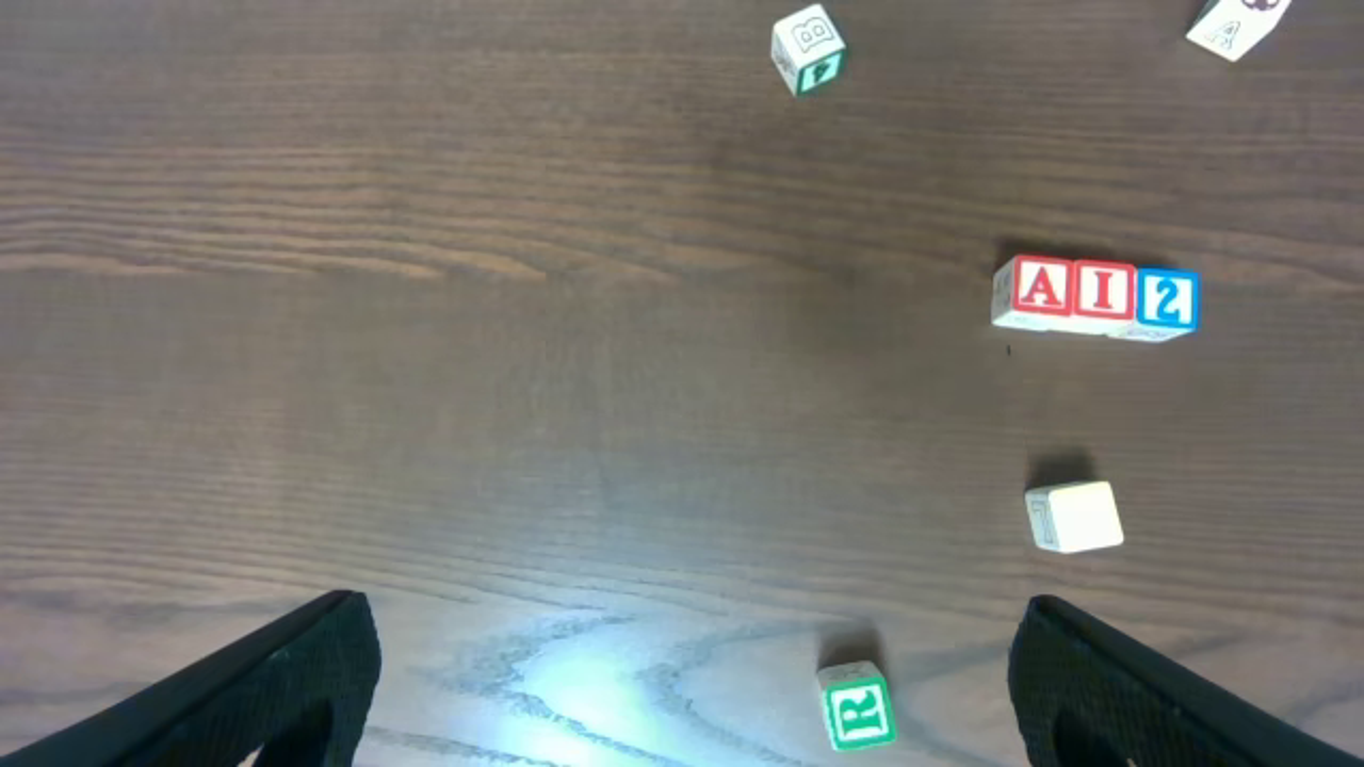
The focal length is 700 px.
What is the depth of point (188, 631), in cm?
37.6
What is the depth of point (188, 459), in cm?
39.1
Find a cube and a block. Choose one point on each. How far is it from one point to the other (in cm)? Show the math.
Cube: at (859, 714), depth ≈ 31.7 cm
Block: at (1073, 510), depth ≈ 32.8 cm
Difference in the image plane ≈ 13.9 cm
Depth difference = 32.8 − 31.7 = 1.1 cm
Total distance = √(difference in the image plane² + depth difference²) = √(13.9² + 1.1²) = 13.9 cm
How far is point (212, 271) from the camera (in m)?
0.407
